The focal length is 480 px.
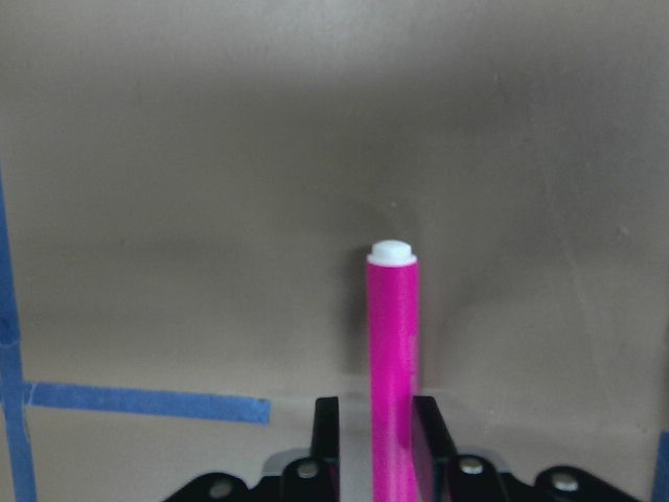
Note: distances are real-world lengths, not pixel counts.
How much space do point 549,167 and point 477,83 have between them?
0.035 m

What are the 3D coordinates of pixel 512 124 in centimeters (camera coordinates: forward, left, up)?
(15.0, -5.4, 4.0)

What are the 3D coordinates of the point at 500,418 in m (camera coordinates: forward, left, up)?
(0.166, -0.056, -0.057)

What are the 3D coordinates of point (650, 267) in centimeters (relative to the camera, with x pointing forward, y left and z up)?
(15.2, -9.8, -0.4)

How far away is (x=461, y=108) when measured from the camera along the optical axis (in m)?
0.151

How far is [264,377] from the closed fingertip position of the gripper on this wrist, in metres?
0.043

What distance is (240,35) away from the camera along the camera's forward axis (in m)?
0.156

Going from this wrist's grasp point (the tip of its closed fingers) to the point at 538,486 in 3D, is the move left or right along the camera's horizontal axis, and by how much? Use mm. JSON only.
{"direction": "right", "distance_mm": 31}

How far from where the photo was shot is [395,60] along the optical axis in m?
0.151

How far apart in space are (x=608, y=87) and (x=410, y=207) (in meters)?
0.069

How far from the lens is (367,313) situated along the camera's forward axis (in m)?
0.166

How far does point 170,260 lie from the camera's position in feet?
0.565

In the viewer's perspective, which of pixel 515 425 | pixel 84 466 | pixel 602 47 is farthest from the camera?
pixel 84 466

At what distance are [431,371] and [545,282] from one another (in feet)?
0.157

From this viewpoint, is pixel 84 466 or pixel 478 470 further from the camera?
pixel 84 466

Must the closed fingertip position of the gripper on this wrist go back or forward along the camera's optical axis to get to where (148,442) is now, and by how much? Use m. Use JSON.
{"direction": "forward", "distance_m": 0.026}

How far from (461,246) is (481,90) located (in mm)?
49

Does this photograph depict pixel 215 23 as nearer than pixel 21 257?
Yes

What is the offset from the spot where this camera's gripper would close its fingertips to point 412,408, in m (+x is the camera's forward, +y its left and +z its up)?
(-0.010, -0.011, 0.009)

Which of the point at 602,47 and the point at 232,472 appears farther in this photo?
the point at 232,472

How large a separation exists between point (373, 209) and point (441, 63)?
0.163 feet

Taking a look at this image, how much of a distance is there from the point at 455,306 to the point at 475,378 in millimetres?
26

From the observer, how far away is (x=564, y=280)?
15.6 centimetres

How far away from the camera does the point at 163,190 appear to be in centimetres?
16.8

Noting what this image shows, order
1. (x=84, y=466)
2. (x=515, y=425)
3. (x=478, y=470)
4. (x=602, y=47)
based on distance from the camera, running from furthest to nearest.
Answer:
(x=84, y=466), (x=515, y=425), (x=602, y=47), (x=478, y=470)

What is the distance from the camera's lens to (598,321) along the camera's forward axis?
156 millimetres

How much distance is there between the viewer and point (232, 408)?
17.9cm
